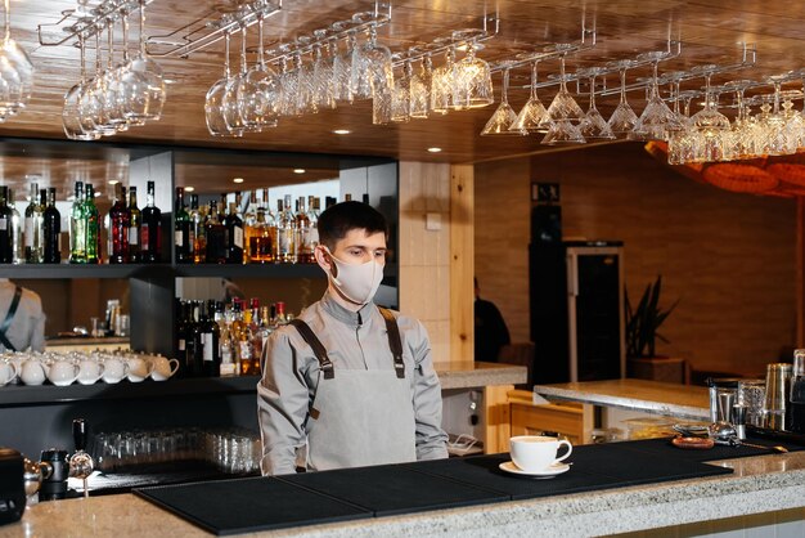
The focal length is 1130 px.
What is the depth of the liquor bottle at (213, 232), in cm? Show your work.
Endpoints: (215, 201), (214, 263)
Real span ≈ 30.3 cm
Apparent span = sqrt((215 - 214)^2 + (263 - 201)^2) = 62 px
Distance from the camera = focal length * real span / apparent span = 1130 * 30.3 / 62 = 552.2 cm
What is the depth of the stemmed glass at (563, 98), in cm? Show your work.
Endpoints: (560, 55), (579, 120)
Real span ≈ 20.9 cm
Apparent span = sqrt((579 - 560)^2 + (120 - 55)^2) = 68 px
Distance from the camera = focal length * real span / apparent span = 1130 * 20.9 / 68 = 347.3 cm
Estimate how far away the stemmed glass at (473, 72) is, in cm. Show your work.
Endpoints: (470, 44), (473, 108)
Real span ≈ 17.8 cm
Apparent span = sqrt((473 - 470)^2 + (108 - 44)^2) = 64 px
Distance from the camera = focal length * real span / apparent span = 1130 * 17.8 / 64 = 314.3 cm
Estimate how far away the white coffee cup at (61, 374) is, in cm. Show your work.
Endpoints: (47, 374), (77, 374)
Real span ≈ 12.9 cm
Apparent span = 77 - 47 = 30 px
Distance from the camera = focal length * real span / apparent span = 1130 * 12.9 / 30 = 485.9 cm
